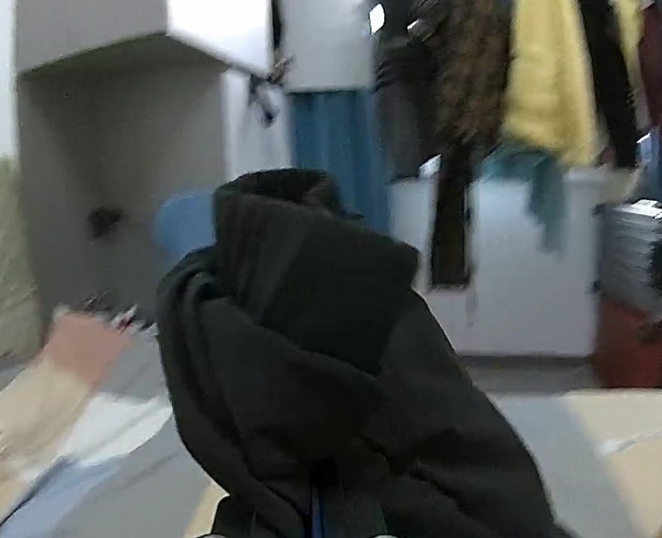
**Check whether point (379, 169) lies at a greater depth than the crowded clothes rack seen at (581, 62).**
yes

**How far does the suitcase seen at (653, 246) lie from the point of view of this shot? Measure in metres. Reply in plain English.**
It's roughly 1.54 m from the lens.

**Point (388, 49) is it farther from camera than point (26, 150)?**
yes

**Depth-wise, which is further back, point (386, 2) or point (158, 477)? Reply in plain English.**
I think point (386, 2).

